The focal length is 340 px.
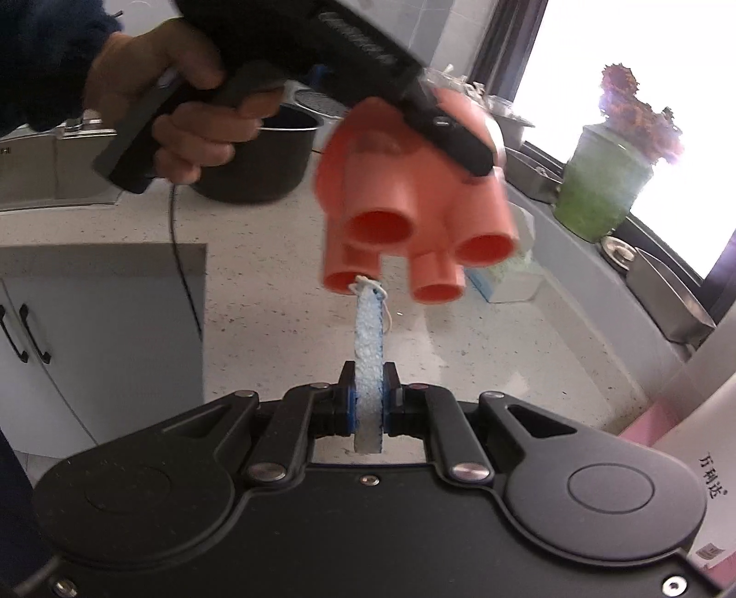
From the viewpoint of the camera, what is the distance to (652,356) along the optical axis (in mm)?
291

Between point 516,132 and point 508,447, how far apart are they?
2.199 ft

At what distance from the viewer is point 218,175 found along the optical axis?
0.382 metres

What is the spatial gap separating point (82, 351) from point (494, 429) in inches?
22.28

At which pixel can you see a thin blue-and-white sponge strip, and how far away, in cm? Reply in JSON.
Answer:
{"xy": [369, 349], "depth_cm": 11.3}

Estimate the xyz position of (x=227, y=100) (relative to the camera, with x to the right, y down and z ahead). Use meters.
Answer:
(-0.063, -0.082, 0.127)

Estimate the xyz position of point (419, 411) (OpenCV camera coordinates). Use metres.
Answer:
(0.014, 0.035, 0.091)

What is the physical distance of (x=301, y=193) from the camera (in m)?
0.489

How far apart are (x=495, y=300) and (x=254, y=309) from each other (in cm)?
28.6

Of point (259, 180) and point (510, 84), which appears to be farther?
point (510, 84)

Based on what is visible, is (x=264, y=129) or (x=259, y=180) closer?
(x=264, y=129)

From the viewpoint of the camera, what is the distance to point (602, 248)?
396 millimetres

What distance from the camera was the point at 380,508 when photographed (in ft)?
0.154

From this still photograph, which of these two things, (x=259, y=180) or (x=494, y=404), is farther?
(x=259, y=180)

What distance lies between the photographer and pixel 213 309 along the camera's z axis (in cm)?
27.7

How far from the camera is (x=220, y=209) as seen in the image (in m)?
0.398

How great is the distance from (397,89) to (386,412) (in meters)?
0.108

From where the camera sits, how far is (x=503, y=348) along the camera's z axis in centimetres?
34.9
